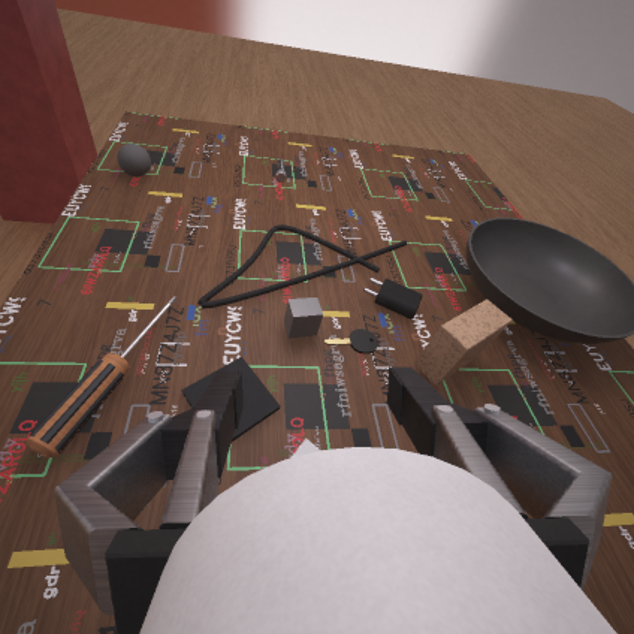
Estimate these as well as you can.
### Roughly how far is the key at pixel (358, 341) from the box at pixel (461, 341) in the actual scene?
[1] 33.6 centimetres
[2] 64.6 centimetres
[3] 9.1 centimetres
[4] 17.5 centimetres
3

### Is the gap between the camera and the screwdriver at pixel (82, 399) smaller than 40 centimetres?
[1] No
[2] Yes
2

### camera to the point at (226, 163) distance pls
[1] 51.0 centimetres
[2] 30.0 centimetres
1

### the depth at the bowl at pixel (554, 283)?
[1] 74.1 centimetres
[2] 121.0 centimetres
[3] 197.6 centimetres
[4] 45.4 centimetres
4

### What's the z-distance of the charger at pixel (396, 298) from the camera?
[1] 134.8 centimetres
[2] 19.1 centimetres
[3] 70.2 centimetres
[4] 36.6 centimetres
4

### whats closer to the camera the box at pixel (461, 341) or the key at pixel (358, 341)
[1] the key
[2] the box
2

